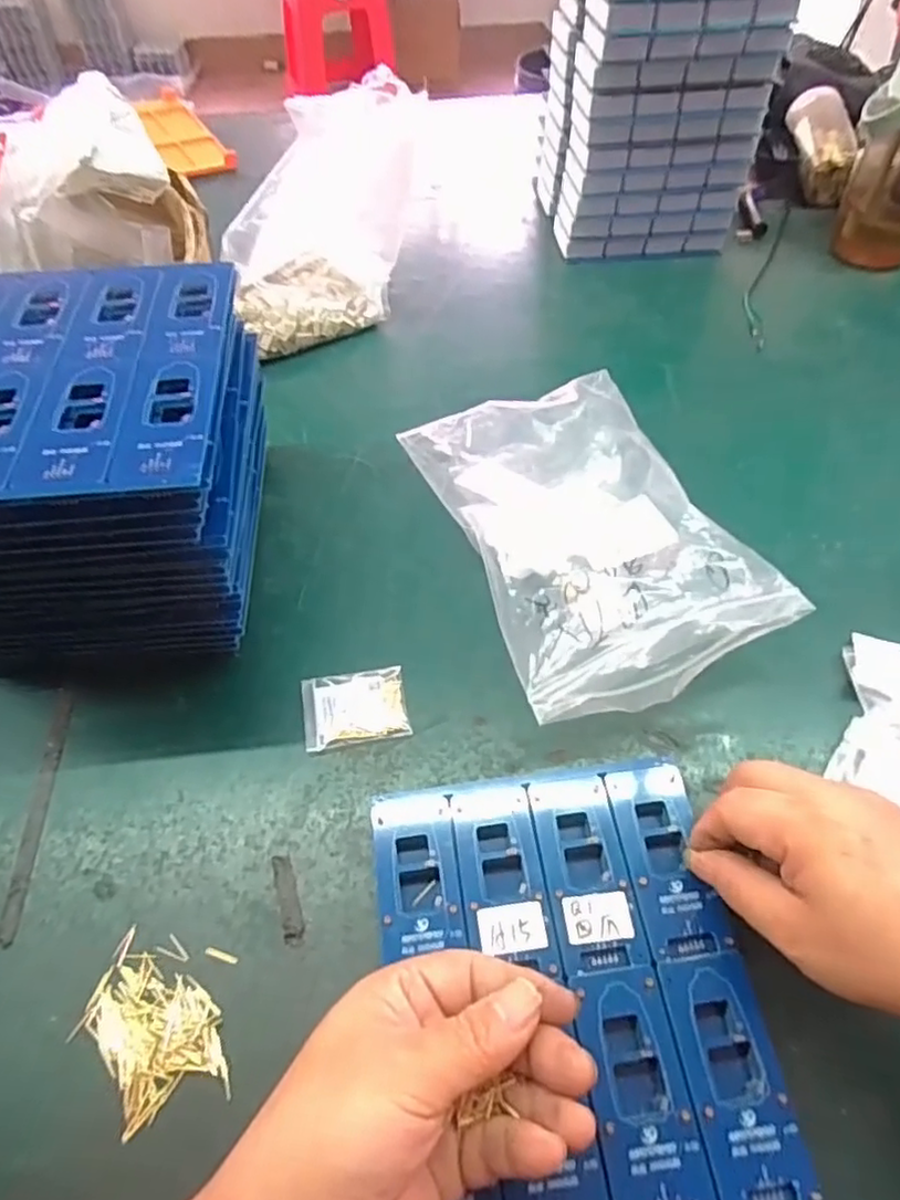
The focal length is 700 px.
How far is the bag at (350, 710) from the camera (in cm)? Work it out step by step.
Edge pixels: (303, 718), (405, 700)
True size ≈ 6.1 cm
Size in pixels = sqrt((405 - 303)^2 + (718 - 700)^2) = 104 px
Distance = focal length * true size / size in pixels = 700 * 6.1 / 104 = 41.1 cm
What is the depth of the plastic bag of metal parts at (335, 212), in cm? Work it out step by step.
Edge pixels: (372, 71), (314, 346)
True size ≈ 24.0 cm
Size in pixels = sqrt((372 - 314)^2 + (346 - 71)^2) = 281 px
Distance = focal length * true size / size in pixels = 700 * 24.0 / 281 = 59.8 cm
